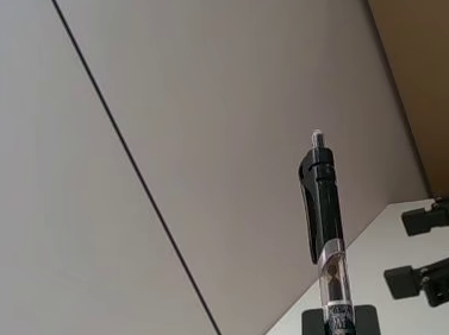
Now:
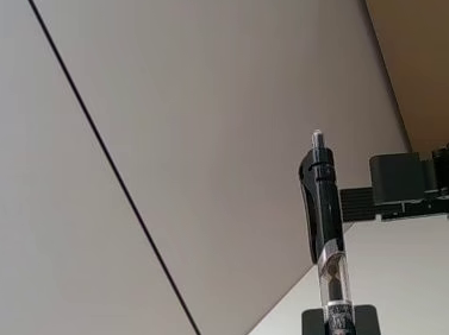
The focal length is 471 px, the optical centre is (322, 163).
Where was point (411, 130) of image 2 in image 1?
[419, 138]
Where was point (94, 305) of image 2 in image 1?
[120, 302]
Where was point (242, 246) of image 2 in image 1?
[258, 249]
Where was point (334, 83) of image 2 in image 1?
[344, 94]
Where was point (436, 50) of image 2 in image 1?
[443, 61]
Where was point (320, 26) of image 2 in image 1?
[331, 39]
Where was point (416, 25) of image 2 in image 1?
[423, 37]
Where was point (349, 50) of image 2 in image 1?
[358, 62]
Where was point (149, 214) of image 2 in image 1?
[171, 217]
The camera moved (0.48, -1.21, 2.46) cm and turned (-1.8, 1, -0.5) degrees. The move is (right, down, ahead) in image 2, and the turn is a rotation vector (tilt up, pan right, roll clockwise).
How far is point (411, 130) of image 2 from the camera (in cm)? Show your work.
In image 1: (419, 138)
Lens distortion: small
Corrected for the turn = (419, 138) rotated by (1.8, -1, 0.5) degrees = (411, 124)
Shift in y = 124 - 130 = -6 px, too small to triangulate
Estimated depth ~ 92.6 cm
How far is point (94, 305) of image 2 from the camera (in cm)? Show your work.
In image 1: (120, 302)
Lens distortion: small
Corrected for the turn = (120, 302) rotated by (1.8, -1, 0.5) degrees = (111, 285)
Shift in y = 285 - 305 = -20 px
Pixels from centre = 285 - 163 = 122 px
Depth = (focal length * move down - pixels from centre * move ahead) / shift = (471 * (-1.21) - 122 * 2.46) / (-20) = (-569.91 - 300.12) / (-20) = -870.03 / (-20) = 43.5 cm
